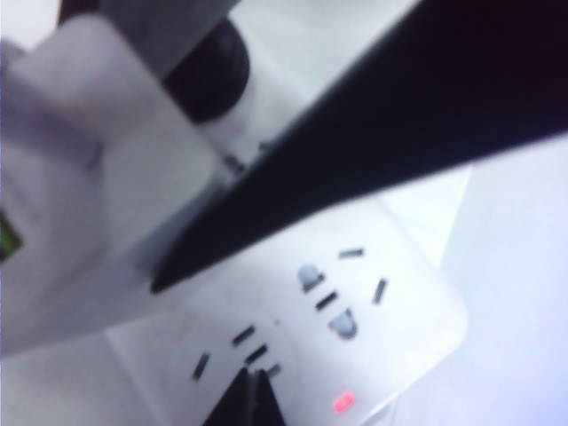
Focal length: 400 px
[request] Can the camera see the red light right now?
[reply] yep
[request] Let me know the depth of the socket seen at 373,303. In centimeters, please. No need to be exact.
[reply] 15 cm
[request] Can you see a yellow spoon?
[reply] nope
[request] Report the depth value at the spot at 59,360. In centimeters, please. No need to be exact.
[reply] 15 cm
